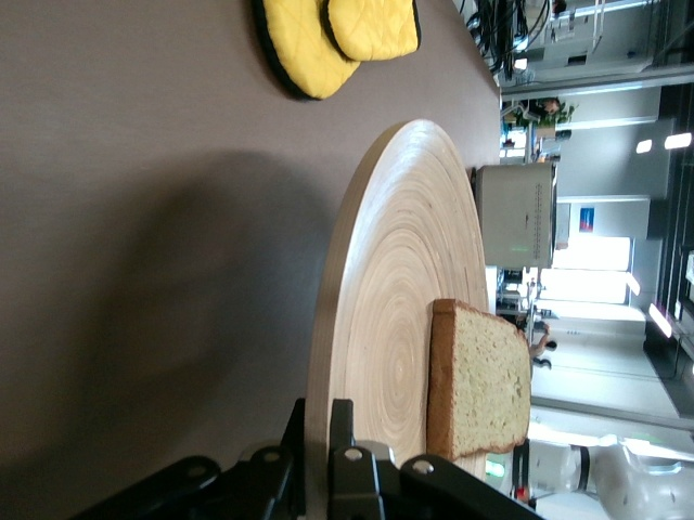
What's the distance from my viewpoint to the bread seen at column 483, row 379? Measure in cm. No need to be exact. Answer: 33cm.
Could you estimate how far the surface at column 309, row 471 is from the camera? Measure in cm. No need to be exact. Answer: 13cm.
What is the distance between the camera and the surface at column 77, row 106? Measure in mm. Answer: 150mm.
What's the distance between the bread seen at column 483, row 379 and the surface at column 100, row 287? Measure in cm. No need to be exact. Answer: 28cm.
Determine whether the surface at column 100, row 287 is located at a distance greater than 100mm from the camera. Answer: Yep.
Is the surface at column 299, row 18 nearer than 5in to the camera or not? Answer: Nope.
